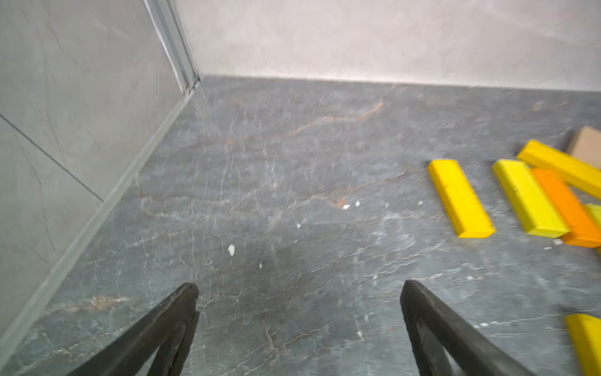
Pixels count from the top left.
Is the yellow wooden block at x=533, y=152 on the gripper's right or left side?
Answer: Right.
The yellow wooden block at x=533, y=152 — how far ahead of the fingertips along the approach axis?
Answer: 19.4 centimeters.
